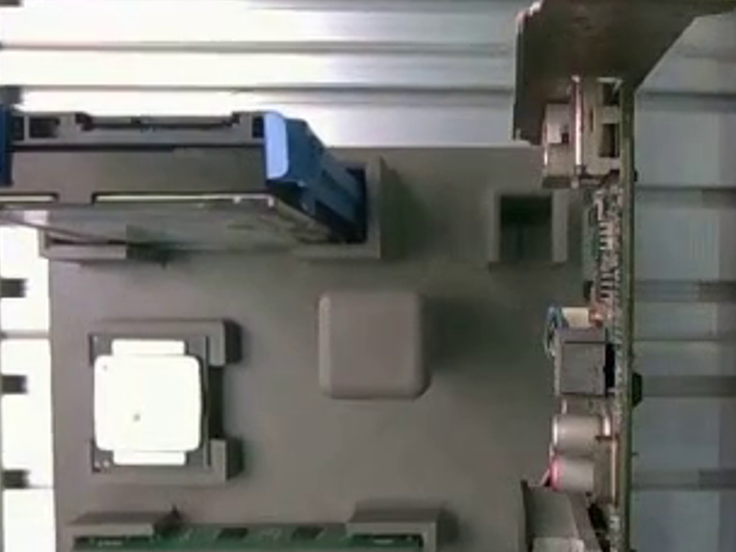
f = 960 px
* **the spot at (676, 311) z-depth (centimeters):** 38.6
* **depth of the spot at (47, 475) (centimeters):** 42.2
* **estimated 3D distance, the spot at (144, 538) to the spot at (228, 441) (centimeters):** 4.9
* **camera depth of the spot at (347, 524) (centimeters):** 37.3
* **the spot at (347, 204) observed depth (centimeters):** 34.0
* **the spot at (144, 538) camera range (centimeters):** 38.4
